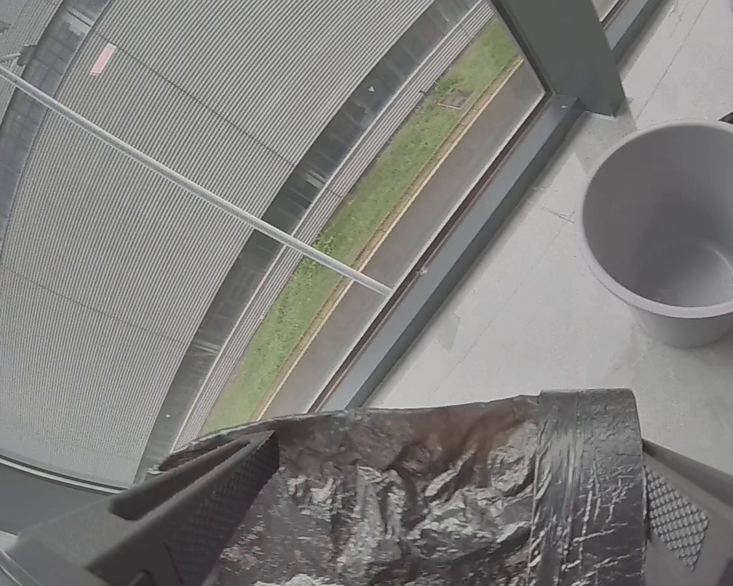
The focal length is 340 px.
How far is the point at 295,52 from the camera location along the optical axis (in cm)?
41.9

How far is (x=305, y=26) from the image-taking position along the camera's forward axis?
0.402 m

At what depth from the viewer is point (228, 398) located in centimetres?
69.8

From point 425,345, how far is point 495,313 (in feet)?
0.558

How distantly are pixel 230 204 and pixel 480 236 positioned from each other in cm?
46.1

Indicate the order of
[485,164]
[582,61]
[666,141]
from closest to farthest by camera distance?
[666,141] → [582,61] → [485,164]

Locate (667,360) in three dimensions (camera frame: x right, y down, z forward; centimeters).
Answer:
(40.9, 10.4, 34.8)

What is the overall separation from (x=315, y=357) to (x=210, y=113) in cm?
50.7

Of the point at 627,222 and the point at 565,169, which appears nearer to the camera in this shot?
the point at 627,222

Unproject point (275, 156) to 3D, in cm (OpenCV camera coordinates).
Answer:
(-14.5, -20.5, 49.3)

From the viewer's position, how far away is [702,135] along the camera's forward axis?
218mm

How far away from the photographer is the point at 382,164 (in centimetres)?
56.7

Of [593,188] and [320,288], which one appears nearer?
[593,188]

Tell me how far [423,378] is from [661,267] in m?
0.481

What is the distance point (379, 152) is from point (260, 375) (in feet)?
1.645

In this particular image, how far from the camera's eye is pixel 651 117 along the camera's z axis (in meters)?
0.448

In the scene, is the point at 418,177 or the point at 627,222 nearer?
the point at 627,222

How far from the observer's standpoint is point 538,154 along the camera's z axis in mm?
588

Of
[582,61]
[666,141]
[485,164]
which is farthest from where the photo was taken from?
[485,164]

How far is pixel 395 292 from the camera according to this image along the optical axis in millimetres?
728

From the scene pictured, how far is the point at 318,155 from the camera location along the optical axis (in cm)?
51.7

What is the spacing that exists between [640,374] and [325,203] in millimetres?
563

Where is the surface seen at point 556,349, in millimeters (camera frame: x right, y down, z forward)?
(301, 96, 484)
